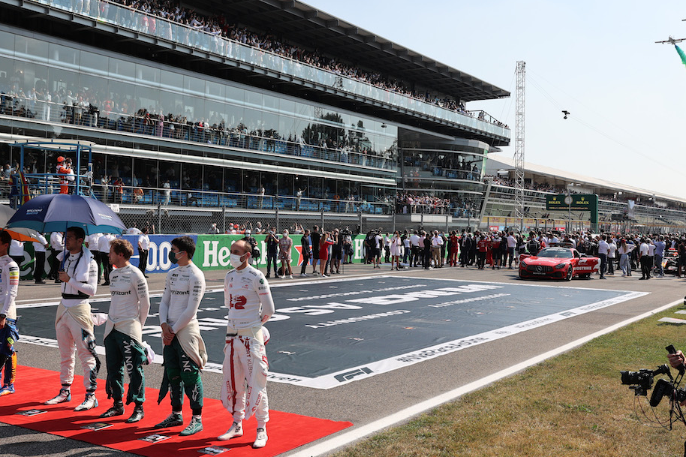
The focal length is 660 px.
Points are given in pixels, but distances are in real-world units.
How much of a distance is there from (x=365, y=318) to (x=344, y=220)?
2855cm

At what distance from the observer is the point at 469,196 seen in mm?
61878

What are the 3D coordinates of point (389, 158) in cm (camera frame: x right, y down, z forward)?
(382, -576, 5389)

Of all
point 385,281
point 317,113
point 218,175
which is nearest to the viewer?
point 385,281

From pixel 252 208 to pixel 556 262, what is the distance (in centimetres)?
1741

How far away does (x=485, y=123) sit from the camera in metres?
66.0

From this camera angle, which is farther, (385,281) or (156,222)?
(156,222)

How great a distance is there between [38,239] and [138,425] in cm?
432

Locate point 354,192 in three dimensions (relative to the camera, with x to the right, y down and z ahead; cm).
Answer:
(89, -271, 4910)

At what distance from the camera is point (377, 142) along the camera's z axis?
173 feet

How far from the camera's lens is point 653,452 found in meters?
6.05

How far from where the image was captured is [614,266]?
130ft

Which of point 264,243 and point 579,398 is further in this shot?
point 264,243

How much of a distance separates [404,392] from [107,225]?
4.75 metres

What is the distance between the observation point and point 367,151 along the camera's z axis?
168 ft

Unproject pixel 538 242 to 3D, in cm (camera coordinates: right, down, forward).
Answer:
(1071, 78, 3563)

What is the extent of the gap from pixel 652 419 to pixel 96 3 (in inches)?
1169

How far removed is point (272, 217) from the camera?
125ft

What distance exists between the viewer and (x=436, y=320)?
1477cm

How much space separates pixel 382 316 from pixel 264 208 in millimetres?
23281

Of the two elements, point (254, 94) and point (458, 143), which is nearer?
point (254, 94)

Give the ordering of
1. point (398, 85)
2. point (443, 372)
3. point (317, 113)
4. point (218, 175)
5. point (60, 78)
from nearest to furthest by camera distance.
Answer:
point (443, 372) < point (60, 78) < point (218, 175) < point (317, 113) < point (398, 85)

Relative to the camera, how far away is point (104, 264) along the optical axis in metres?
20.0
